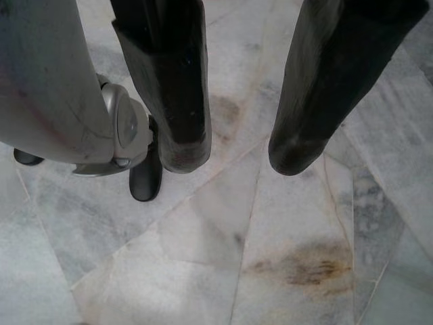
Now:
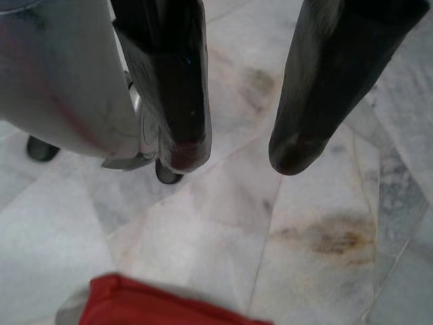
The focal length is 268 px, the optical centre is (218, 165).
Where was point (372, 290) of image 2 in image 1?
[352, 319]
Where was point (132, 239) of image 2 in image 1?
[98, 287]
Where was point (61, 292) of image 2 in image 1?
out of view
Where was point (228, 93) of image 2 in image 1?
hidden
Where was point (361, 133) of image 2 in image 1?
[332, 155]
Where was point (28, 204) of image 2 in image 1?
out of view
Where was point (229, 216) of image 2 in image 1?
[199, 254]
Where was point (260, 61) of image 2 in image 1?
[222, 88]
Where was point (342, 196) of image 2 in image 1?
[316, 223]
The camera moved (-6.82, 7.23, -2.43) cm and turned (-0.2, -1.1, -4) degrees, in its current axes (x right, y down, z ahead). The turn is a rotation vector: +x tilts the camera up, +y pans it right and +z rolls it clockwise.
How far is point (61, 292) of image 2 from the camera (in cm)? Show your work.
Same point in image 1: out of view, so can't triangulate
Estimated depth: about 55.9 cm
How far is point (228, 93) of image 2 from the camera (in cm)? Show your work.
Same point in image 1: hidden, so can't triangulate
Estimated depth: about 64.0 cm
